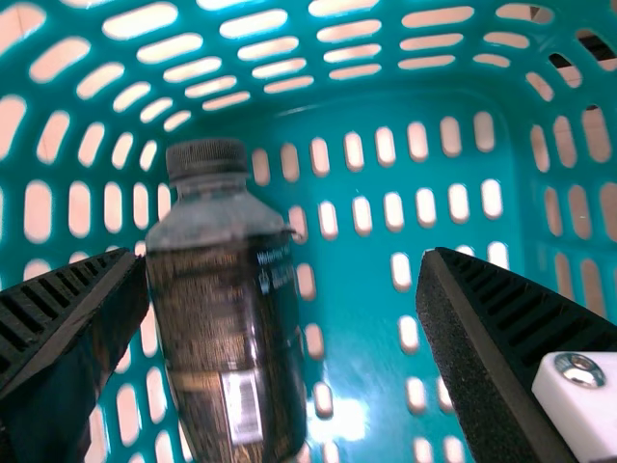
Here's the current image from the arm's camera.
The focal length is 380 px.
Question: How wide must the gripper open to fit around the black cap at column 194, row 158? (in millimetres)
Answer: 17 millimetres.

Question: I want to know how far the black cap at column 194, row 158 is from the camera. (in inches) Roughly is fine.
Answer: 7 inches.

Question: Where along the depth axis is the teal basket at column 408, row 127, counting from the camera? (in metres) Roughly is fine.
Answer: 0.21 metres.

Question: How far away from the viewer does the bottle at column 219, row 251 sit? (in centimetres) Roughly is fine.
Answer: 16 centimetres.

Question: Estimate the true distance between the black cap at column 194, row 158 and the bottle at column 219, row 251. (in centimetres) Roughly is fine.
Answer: 5 centimetres.

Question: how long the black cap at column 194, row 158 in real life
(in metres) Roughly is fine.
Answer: 0.04 metres.

